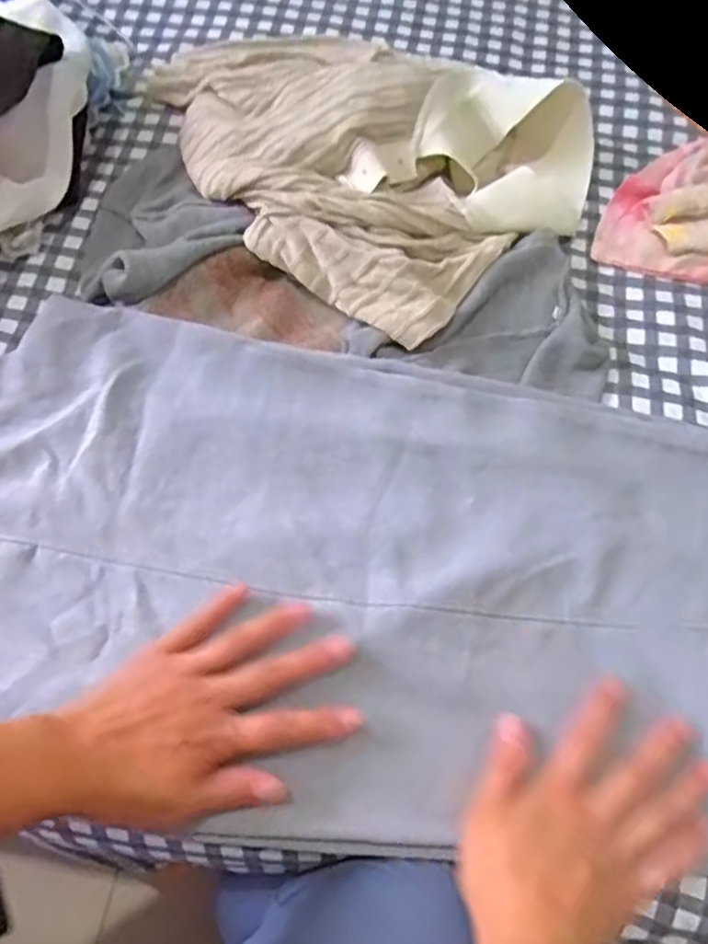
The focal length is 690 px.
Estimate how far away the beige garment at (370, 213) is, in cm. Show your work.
Endpoints: (146, 90), (591, 180)
Physical size ≈ 38.6 cm
Size in pixels = √((591 − 146)² + (180 − 90)²) = 454 px
Distance from the camera = focal length × physical size / size in pixels = 690 × 38.6 / 454 = 58.7 cm
